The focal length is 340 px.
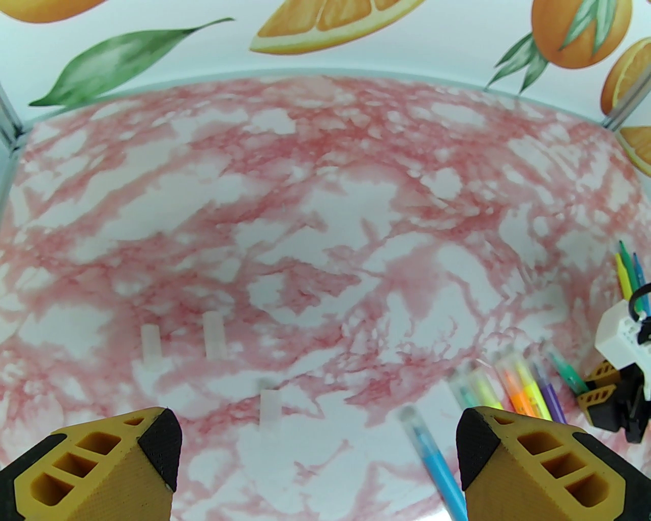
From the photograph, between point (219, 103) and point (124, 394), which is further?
point (219, 103)

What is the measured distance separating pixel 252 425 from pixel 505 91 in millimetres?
607

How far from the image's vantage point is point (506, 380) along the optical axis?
25.8cm

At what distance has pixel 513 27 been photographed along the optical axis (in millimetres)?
337

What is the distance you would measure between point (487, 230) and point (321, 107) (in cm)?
22.2

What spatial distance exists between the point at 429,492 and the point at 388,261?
0.667 feet

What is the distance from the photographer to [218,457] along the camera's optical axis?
0.21 metres

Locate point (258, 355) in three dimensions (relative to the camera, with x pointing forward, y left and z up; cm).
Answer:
(24.8, 4.4, -6.9)

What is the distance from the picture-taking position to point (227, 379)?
0.24 m

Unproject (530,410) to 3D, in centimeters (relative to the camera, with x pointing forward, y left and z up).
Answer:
(24.3, -19.4, -13.5)

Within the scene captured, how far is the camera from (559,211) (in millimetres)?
355

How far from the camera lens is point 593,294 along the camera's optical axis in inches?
12.44

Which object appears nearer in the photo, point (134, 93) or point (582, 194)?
point (134, 93)

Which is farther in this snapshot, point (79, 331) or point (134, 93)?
point (134, 93)

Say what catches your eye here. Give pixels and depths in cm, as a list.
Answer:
- blue pen [435, 467]: 22.0 cm

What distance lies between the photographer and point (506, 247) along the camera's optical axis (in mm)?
318

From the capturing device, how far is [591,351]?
286 millimetres

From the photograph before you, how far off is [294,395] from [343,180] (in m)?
0.20
